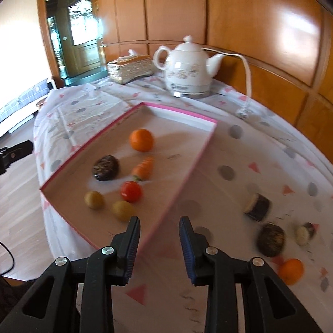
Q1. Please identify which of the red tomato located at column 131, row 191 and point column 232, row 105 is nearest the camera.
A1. red tomato located at column 131, row 191

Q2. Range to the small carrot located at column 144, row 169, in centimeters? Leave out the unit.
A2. 23.0

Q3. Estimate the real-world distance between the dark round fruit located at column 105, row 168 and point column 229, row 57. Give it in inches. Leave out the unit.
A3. 19.5

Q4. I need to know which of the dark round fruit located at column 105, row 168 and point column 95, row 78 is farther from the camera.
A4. point column 95, row 78

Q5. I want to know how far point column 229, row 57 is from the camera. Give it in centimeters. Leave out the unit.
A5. 39.3

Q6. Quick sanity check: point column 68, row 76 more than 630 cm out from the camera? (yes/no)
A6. no

